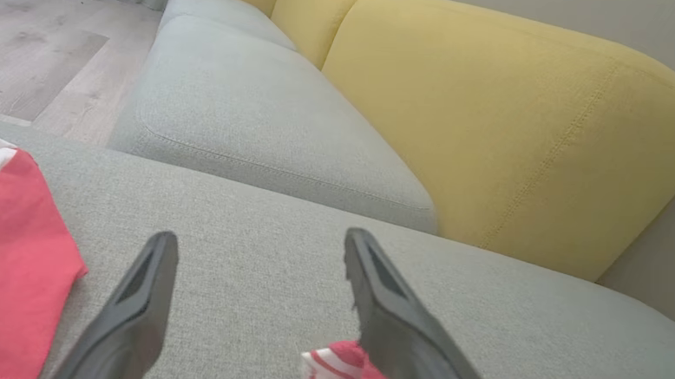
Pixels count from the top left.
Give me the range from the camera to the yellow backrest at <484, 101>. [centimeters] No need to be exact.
83 centimeters
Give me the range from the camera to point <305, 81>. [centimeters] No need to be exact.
110 centimeters
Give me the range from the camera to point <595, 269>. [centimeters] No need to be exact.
85 centimeters
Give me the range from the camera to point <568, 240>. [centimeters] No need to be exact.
78 centimeters
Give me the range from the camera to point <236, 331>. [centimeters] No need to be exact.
25 centimeters
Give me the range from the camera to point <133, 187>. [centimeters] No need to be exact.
35 centimeters
